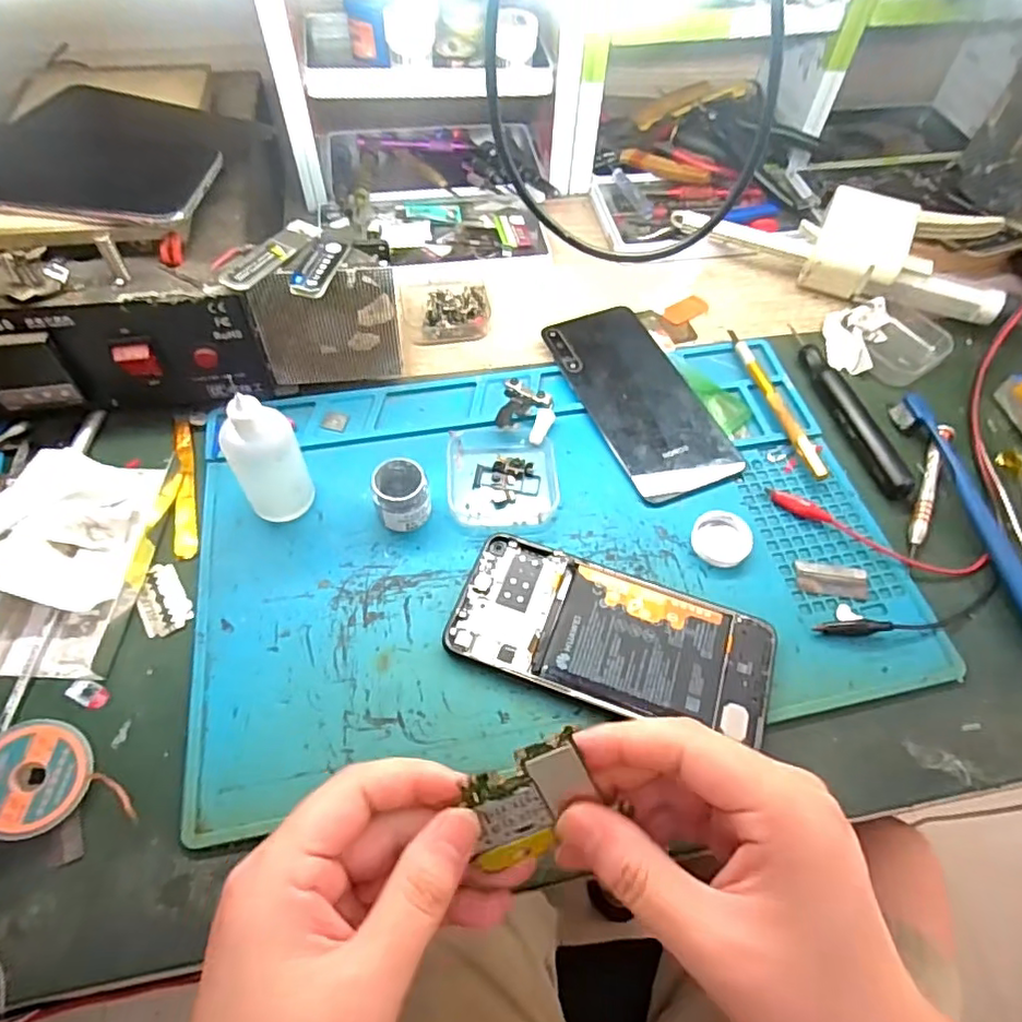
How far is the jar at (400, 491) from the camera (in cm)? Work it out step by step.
Opposite edges: (400, 457), (400, 533)
Actual size parallel to the image plane ~ 4.2 cm
Size in pixels = 533 - 457 = 76 px
Focal length ~ 620 px
Distance from the camera = focal length * actual size / size in pixels = 620 * 4.2 / 76 = 34.3 cm
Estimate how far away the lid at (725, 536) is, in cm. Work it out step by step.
Opposite edges: (690, 540), (753, 540)
Actual size parallel to the image plane ~ 3.6 cm
Size in pixels = 753 - 690 = 63 px
Distance from the camera = focal length * actual size / size in pixels = 620 * 3.6 / 63 = 35.4 cm
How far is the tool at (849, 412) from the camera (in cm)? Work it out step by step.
Opposite edges: (802, 346), (907, 500)
Actual size parallel to the image plane ~ 12.2 cm
Size in pixels = sqrt((907 - 802)**2 + (500 - 346)**2) = 186 px
Distance from the camera = focal length * actual size / size in pixels = 620 * 12.2 / 186 = 40.7 cm
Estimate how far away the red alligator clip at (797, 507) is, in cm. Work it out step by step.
Opposite edges: (768, 493), (834, 521)
Actual size parallel to the image plane ~ 4.1 cm
Size in pixels = sqrt((834 - 768)**2 + (521 - 493)**2) = 72 px
Distance from the camera = focal length * actual size / size in pixels = 620 * 4.1 / 72 = 35.3 cm
